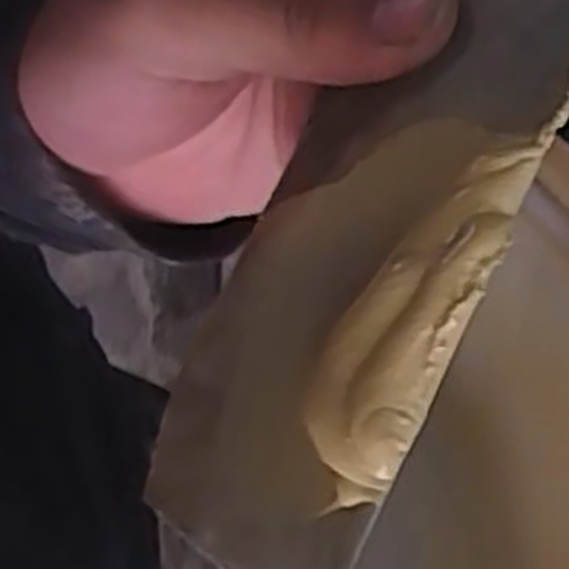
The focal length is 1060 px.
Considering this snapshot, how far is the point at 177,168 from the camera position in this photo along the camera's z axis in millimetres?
278

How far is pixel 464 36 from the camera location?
21.3 cm

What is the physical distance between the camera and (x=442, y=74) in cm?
21.4

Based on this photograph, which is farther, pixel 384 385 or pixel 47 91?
pixel 47 91

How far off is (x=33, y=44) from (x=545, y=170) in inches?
5.58

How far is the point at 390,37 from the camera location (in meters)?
0.218

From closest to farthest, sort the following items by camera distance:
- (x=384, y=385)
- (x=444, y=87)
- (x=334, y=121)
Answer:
(x=384, y=385) < (x=444, y=87) < (x=334, y=121)

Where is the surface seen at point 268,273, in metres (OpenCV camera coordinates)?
(-0.003, -0.003, 0.230)

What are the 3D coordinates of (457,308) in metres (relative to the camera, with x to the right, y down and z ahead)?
(0.029, 0.004, 0.177)

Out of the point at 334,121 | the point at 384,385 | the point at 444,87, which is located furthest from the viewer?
the point at 334,121

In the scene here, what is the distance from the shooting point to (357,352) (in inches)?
7.23

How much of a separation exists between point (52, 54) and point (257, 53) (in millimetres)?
48

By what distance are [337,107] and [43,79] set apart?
67 mm

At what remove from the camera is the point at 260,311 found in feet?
0.748

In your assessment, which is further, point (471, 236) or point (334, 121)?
point (334, 121)

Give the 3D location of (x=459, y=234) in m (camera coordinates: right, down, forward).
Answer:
(0.030, -0.009, 0.182)

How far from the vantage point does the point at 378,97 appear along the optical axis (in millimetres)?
228

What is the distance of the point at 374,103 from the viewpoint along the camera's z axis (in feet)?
0.748

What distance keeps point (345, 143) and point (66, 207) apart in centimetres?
8.4

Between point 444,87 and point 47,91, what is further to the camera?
point 47,91

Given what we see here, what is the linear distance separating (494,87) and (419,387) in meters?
0.062

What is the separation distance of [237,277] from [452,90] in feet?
0.211

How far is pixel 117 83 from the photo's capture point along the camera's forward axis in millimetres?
234
